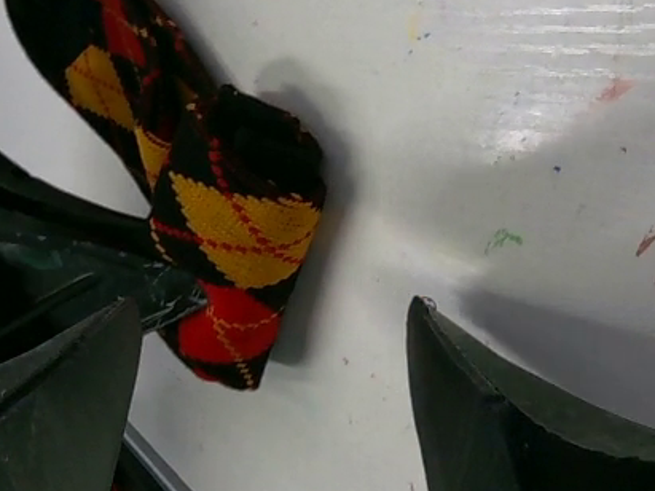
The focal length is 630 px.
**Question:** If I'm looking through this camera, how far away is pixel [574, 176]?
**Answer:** about 12.2 cm

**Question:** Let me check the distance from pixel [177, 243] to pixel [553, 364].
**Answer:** about 10.4 cm

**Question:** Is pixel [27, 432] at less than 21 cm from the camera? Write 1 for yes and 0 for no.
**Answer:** 1

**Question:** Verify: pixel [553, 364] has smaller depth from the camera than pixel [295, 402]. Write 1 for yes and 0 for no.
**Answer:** 1

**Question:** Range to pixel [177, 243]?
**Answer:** about 17.9 cm

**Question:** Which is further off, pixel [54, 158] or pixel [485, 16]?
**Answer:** pixel [54, 158]

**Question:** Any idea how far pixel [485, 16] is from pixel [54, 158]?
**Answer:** about 31.2 cm

